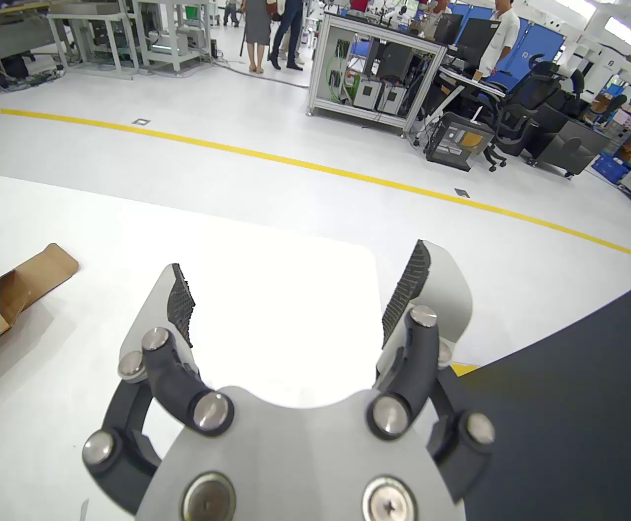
Is it the case that the point at column 170, row 111 lies farther from the camera than the point at column 227, row 276? Yes or no? Yes.
Let me check the distance from the point at column 255, row 169 to the point at column 225, row 66. (in m) Number only. 2.97
Which is farther from the spot the photo was taken from, the point at column 363, row 192 or the point at column 228, row 47? point at column 228, row 47
camera to the point at column 90, row 343 longer than camera to the point at column 225, row 66? Yes or no? No.
